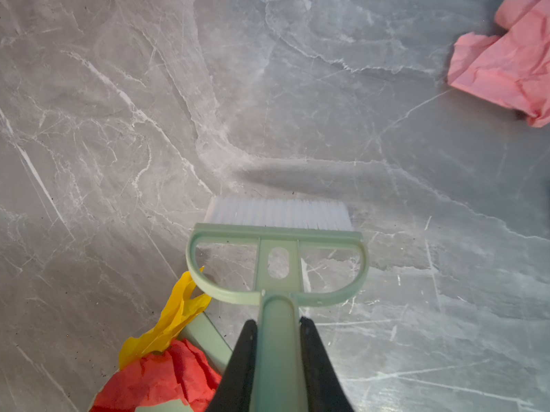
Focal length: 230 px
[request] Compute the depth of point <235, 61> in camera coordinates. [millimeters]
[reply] Looks like 223 mm.
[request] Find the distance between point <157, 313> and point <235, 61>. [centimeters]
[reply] It's about 23.4 cm.
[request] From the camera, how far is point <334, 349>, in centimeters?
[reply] Approximately 18.4 cm.
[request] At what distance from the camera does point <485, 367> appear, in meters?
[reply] It's about 0.165 m away.
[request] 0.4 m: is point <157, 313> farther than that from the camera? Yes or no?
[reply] No
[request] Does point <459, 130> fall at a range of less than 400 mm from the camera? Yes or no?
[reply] Yes
